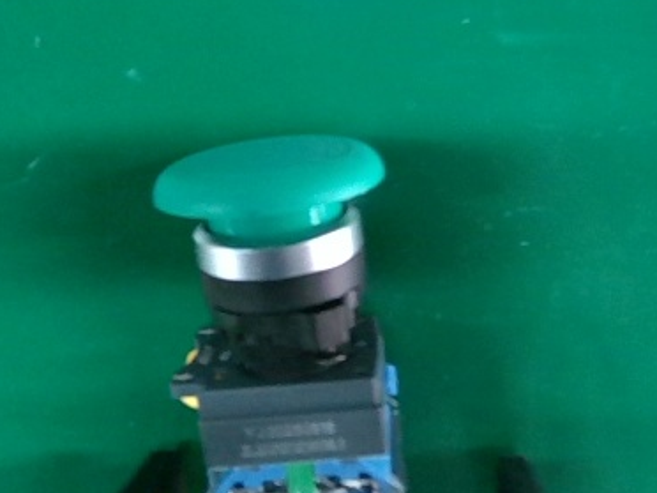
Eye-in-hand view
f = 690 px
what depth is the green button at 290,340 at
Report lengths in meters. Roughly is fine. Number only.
0.11

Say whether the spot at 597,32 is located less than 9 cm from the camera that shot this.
No.

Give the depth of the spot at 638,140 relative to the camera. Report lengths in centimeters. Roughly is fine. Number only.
13

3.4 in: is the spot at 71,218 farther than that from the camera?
Yes.

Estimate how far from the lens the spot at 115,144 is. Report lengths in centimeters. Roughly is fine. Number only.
13

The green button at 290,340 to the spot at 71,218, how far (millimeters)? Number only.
54

